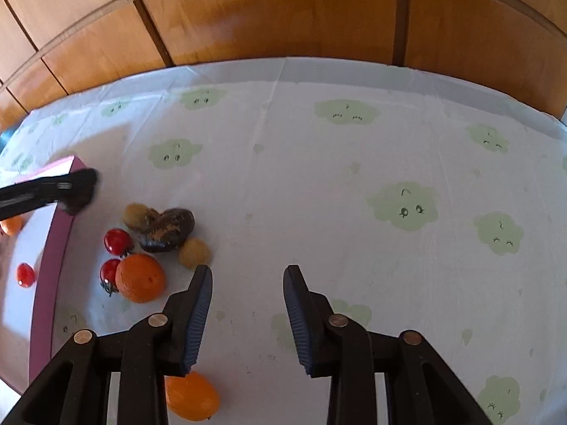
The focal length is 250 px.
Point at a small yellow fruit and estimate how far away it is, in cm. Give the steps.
Pixel: (193, 254)
Edge pixels: (182, 246), (207, 263)
Span in the image = √((207 - 182)² + (263 - 246)²) = 30 px
Actual span ≈ 2.3 cm
Depth = focal length · actual span / span in the image = 250 · 2.3 / 30 = 19.2 cm
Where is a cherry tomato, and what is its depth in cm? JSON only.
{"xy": [108, 269], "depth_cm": 18.6}
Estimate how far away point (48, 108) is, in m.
0.516
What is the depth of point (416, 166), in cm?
19.4
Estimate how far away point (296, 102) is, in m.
0.265
